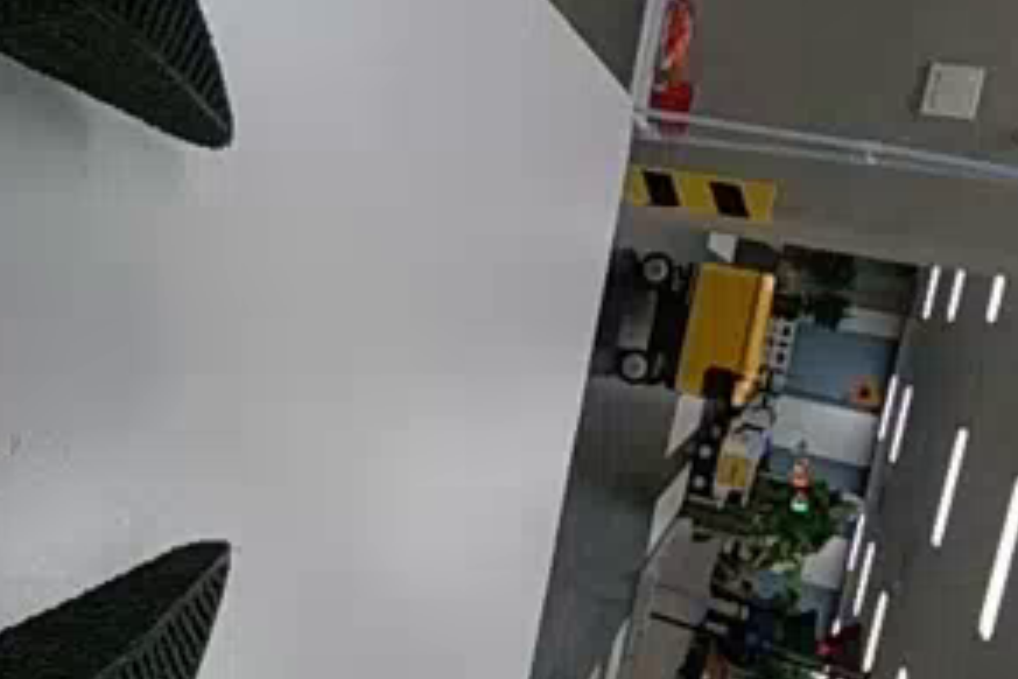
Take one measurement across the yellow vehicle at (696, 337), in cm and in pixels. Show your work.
Real size: about 69.8 cm
Endpoints: (685, 391), (712, 264)
Size in the image = sqrt((712 - 685)^2 + (391 - 264)^2) = 130 px
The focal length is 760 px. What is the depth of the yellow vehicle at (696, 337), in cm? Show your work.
Depth = focal length * real size / size in the image = 760 * 69.8 / 130 = 408.1 cm
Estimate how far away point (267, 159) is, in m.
0.225
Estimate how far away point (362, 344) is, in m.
0.294
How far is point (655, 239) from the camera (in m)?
4.504
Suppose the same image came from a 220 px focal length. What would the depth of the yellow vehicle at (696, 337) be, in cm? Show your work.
Depth = focal length * real size / size in the image = 220 * 69.8 / 130 = 118.1 cm
